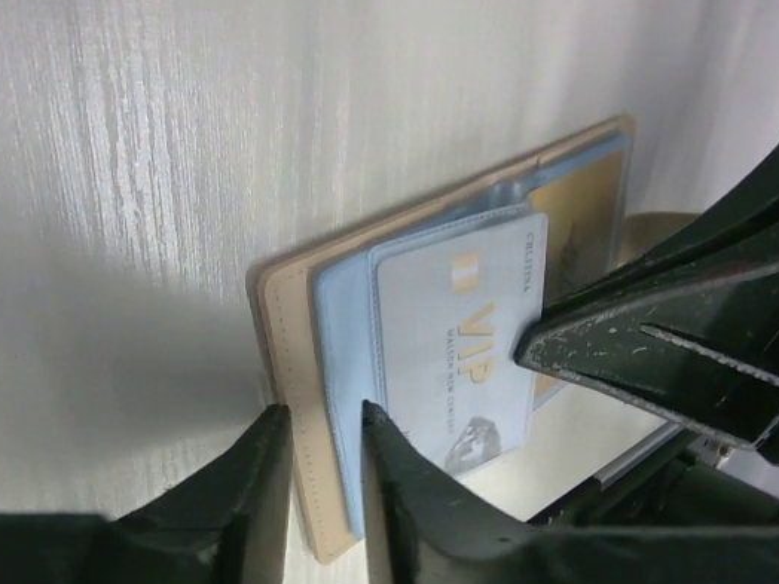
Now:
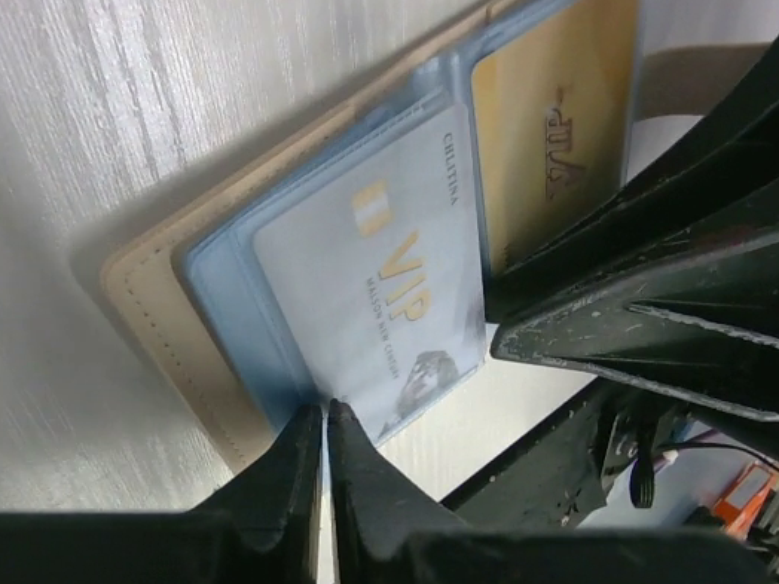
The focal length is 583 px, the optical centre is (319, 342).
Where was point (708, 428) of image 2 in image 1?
hidden
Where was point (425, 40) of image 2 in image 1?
[496, 170]
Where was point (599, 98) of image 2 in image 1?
[598, 237]
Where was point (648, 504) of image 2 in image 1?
out of view
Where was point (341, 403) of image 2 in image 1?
moved
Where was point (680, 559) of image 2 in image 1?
on the gripper
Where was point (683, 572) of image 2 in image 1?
on the gripper
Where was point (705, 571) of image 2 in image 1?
on the gripper
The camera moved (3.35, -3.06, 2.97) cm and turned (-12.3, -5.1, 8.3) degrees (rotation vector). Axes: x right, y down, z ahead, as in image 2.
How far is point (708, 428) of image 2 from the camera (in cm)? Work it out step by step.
In image 1: hidden, so can't triangulate
Depth ≈ 41.2 cm
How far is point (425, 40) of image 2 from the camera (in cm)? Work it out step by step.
In image 1: (496, 170)
Lens distortion: small
Corrected for the turn = (496, 170) rotated by (12.3, 5.1, -8.3) degrees = (535, -18)
Shift in x = 535 − 425 = 110 px
Pixels from centre = 535 − 319 = 216 px
Depth = (focal length × move right − pixels from centre × move ahead) ÷ shift = (583 × 3.35 − 216 × 2.97) ÷ 110 = (1953.05 − 641.52) ÷ 110 = 1311.53 ÷ 110 = 11.9 cm
